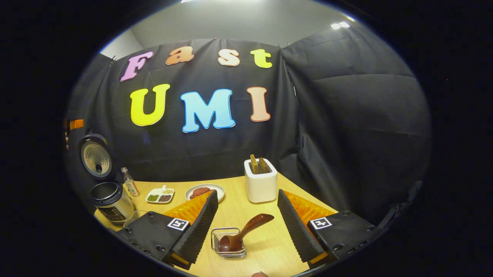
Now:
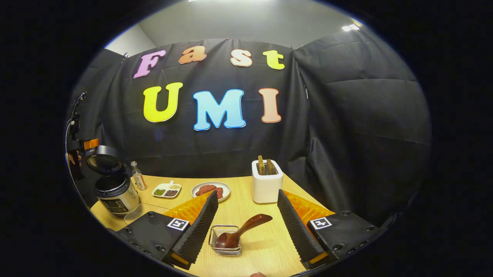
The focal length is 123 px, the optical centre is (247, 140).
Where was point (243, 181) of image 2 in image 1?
[237, 181]
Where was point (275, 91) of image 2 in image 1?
[264, 90]
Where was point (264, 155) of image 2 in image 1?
[256, 154]
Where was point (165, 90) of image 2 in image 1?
[151, 93]
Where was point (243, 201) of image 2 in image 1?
[239, 202]
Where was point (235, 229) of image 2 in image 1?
[236, 231]
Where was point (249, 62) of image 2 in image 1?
[236, 61]
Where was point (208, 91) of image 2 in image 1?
[196, 92]
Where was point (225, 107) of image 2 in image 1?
[213, 108]
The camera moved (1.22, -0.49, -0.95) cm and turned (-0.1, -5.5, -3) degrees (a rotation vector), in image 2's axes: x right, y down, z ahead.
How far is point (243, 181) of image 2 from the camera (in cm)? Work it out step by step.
Match in image 1: (237, 181)
Lens distortion: too large to triangulate
Depth by eye: about 72.4 cm
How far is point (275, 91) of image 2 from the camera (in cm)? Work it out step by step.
Match in image 1: (264, 90)
Lens distortion: too large to triangulate
Depth by eye: about 92.5 cm
